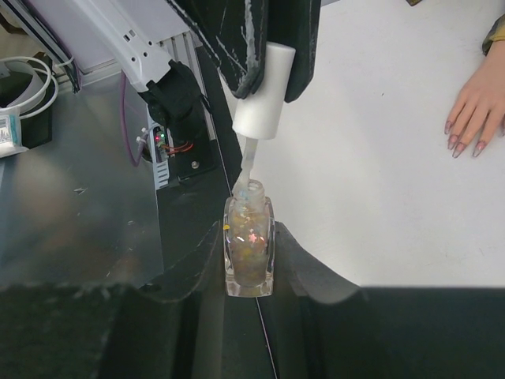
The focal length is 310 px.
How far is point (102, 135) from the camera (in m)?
0.64
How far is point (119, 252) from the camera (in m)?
0.50
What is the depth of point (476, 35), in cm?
56.5
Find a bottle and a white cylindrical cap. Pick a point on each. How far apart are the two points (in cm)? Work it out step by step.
Bottle: at (249, 221), depth ~ 11.8 cm
White cylindrical cap: at (256, 118), depth ~ 10.2 cm
Offset across the image ~ 3.6 cm
Depth offset = 11.8 - 10.2 = 1.6 cm
Straight-line distance = sqrt(offset across the image**2 + depth offset**2) = sqrt(3.6**2 + 1.6**2) = 3.9 cm
